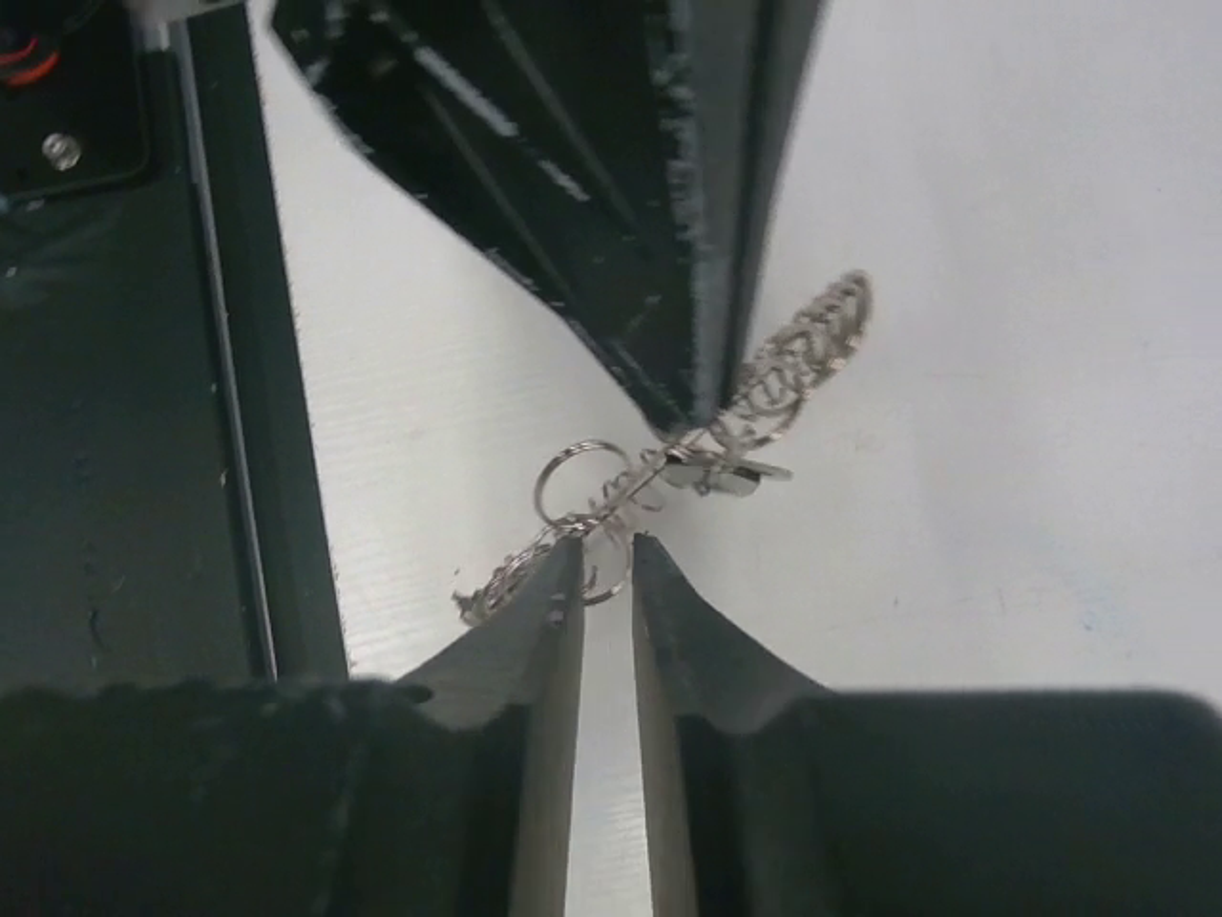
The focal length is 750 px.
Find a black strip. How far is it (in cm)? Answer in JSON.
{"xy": [302, 610], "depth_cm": 30.6}
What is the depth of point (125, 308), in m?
0.320
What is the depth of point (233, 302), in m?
0.325
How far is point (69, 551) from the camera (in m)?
0.304
